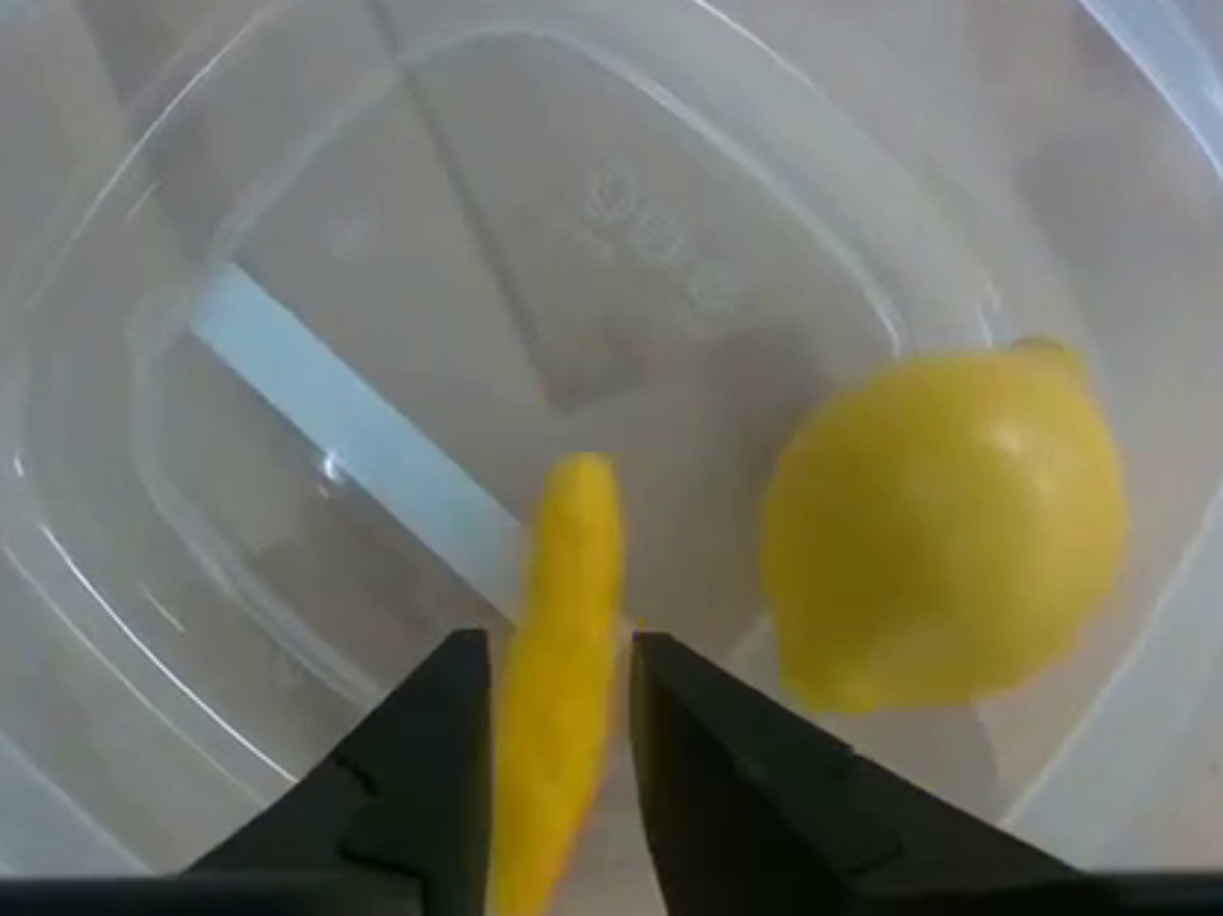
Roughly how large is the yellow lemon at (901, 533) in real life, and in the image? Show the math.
True size: about 4.4 cm
Opposite edges: (762, 551), (1122, 506)
Apparent size = sqrt((1122 - 762)^2 + (551 - 506)^2) = 363 px
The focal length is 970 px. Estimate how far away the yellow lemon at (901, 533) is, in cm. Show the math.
Depth = focal length * true size / apparent size = 970 * 4.4 / 363 = 11.8 cm
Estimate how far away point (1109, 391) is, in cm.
16.2
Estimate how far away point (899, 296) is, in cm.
16.1
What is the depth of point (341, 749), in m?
0.08
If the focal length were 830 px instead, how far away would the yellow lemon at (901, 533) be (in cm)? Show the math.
Depth = focal length * true size / apparent size = 830 * 4.4 / 363 = 10.1 cm
